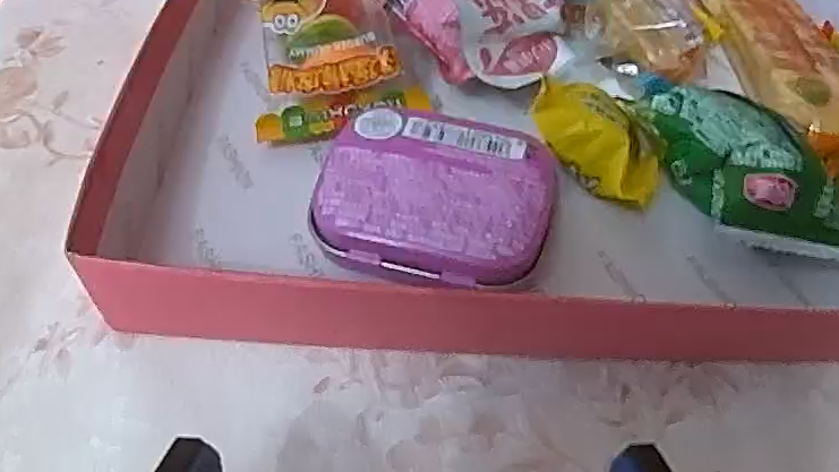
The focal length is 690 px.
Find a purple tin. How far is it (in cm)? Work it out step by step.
Position in the image: (435, 203)
Endpoints: (318, 174), (549, 224)
Apparent size = sqrt((549 - 318)**2 + (224 - 174)**2) = 236 px
Real size ~ 5.7 cm
Distance = focal length * real size / apparent size = 690 * 5.7 / 236 = 16.7 cm
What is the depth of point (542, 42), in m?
0.191
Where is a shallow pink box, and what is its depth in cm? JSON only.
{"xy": [554, 316], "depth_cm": 13.9}
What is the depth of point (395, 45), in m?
0.201
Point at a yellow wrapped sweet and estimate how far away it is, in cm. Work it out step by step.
Position in the image: (599, 157)
Endpoints: (549, 79), (647, 204)
Apparent size = sqrt((647 - 549)**2 + (204 - 79)**2) = 159 px
Real size ~ 4.1 cm
Distance = focal length * real size / apparent size = 690 * 4.1 / 159 = 17.8 cm
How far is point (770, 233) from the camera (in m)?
0.149
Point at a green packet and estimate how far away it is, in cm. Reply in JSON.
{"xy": [752, 174], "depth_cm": 14.8}
